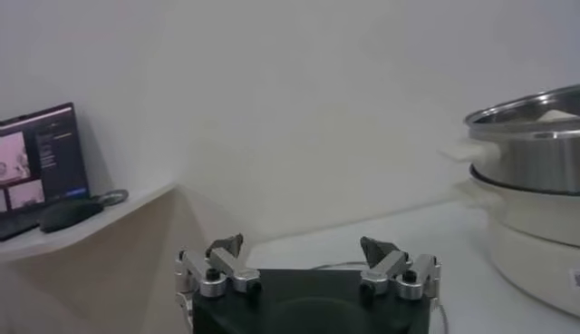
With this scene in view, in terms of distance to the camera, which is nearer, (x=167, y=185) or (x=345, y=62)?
(x=345, y=62)

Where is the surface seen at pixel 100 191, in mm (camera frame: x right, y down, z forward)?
(-500, 50, 781)

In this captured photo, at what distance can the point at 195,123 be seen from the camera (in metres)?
0.71

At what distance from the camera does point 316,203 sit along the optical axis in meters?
0.70

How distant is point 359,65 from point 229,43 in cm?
28.9

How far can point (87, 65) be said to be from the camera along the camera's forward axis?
28.42 inches

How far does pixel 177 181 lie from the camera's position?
0.75 meters

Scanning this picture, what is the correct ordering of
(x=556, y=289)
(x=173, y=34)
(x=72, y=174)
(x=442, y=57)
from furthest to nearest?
(x=72, y=174) → (x=173, y=34) → (x=442, y=57) → (x=556, y=289)

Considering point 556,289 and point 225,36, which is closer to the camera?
point 556,289

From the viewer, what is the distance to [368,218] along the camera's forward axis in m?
0.69

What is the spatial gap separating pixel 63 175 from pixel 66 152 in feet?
0.19

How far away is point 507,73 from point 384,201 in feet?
1.19

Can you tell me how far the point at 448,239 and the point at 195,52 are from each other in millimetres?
648

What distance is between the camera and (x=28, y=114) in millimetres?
755

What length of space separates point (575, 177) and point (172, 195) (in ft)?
2.44

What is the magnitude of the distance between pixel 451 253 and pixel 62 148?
895 mm

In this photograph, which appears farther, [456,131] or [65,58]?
[65,58]

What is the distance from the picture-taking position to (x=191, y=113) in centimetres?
70.7

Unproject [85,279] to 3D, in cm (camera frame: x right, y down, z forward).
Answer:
(-58.8, 30.7, 85.2)

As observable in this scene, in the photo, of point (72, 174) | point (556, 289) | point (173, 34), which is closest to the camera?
point (556, 289)

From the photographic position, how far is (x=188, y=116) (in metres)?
0.71

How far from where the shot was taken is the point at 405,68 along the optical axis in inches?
24.62

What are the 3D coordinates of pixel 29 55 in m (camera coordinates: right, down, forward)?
(-0.649, -0.288, 0.739)
